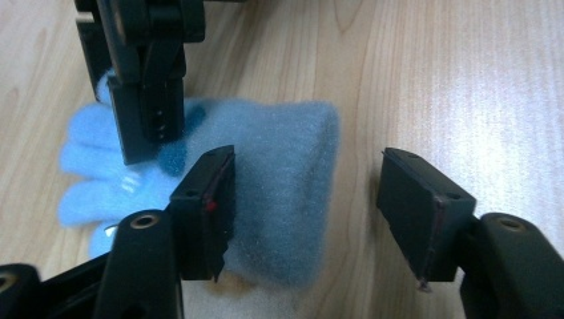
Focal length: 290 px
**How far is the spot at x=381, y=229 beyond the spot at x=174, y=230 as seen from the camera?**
Around 3.8 cm

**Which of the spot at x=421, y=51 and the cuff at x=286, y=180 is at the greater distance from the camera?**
The spot at x=421, y=51

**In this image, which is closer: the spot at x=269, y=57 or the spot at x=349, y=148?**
The spot at x=349, y=148

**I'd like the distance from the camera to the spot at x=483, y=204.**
Around 9.9 cm

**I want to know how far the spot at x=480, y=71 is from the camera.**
Around 11.4 cm

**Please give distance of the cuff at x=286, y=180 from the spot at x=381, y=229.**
Around 4.3 cm

